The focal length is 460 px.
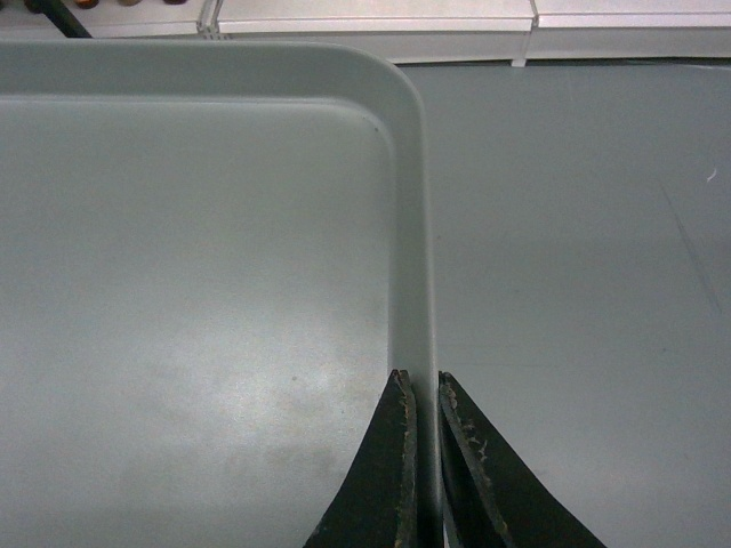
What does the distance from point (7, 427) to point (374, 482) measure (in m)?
0.09

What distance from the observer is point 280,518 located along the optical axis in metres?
0.10

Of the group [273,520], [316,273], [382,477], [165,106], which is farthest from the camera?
[165,106]

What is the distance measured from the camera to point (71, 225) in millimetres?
129

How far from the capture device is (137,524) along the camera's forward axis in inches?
3.74

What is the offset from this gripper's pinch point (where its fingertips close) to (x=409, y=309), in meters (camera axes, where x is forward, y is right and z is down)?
(0.001, -0.001, -0.017)

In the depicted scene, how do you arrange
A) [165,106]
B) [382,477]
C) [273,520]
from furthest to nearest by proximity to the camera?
[165,106] → [273,520] → [382,477]

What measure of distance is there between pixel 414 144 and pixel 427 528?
3.60 inches

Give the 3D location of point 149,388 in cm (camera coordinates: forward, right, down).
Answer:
(10.6, -5.3, 2.5)

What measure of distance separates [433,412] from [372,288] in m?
0.04

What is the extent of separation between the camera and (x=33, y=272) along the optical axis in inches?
4.77

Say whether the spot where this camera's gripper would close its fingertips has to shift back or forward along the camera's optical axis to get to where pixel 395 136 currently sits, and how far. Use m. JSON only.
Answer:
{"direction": "forward", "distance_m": 0.037}

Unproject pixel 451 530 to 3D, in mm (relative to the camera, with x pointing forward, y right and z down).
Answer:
(77, 13, 42)

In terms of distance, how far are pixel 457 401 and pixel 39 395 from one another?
9.6 centimetres

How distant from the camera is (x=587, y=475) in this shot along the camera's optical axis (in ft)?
2.78

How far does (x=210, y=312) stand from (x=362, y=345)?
0.130 feet

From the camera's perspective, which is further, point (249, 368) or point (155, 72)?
point (155, 72)

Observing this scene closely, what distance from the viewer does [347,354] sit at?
11.0 centimetres

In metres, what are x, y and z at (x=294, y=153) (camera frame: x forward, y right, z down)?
(0.142, -0.025, -0.040)

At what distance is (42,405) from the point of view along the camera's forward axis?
10.4cm

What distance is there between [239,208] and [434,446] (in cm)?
8.7

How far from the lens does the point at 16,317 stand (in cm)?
11.5

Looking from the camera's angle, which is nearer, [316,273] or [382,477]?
[382,477]

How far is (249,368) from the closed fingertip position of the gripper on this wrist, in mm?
40

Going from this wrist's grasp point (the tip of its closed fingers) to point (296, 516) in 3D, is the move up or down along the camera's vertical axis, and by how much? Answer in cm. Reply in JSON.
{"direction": "down", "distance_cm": 2.6}

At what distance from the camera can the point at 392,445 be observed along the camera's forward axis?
0.243ft

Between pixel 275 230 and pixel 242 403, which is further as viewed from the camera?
pixel 275 230
